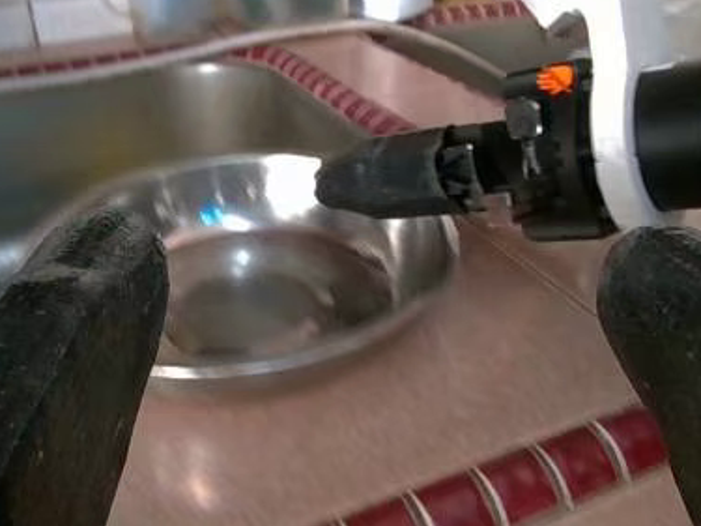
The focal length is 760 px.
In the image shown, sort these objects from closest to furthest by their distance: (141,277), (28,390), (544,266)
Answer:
1. (28,390)
2. (141,277)
3. (544,266)

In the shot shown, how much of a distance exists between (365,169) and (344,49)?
337 millimetres

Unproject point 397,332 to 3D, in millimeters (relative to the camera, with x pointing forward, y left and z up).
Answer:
(258, -16, -23)

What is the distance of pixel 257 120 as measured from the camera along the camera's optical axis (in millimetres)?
603

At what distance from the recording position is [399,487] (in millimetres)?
201

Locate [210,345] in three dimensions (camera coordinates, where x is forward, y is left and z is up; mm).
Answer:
(257, 48, -27)

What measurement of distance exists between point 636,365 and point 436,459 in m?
0.120

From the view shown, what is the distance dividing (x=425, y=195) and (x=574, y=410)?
8.2cm

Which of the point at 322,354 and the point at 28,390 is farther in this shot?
the point at 322,354

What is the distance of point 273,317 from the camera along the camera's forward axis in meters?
0.271

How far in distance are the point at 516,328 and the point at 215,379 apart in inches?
4.10

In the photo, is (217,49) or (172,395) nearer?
(172,395)

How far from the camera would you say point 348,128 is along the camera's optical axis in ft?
1.562

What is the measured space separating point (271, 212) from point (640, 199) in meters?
0.152

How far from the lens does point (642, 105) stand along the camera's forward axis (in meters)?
0.201

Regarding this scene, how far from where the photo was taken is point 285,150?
581 mm

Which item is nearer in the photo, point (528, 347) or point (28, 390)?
point (28, 390)

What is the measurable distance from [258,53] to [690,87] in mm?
449

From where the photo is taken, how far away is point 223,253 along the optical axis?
0.300 metres

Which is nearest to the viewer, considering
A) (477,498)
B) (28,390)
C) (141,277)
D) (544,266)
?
(28,390)

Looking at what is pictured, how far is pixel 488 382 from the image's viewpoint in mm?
235

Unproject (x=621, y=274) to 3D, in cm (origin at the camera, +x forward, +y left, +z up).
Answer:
(10.0, -3.6, -0.1)

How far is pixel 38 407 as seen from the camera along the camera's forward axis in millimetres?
63
